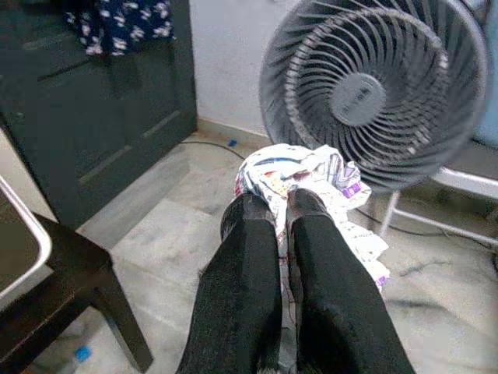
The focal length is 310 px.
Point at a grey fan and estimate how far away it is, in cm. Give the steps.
Location: (379, 81)
Edge pixels: (260, 96), (485, 96)
Apparent span = 485 - 260 = 225 px
True span ≈ 25.4 cm
Distance = focal length · true span / apparent span = 310 · 25.4 / 225 = 35.0 cm
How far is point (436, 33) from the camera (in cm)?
33.3
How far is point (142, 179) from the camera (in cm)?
126.0
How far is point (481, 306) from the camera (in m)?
0.896
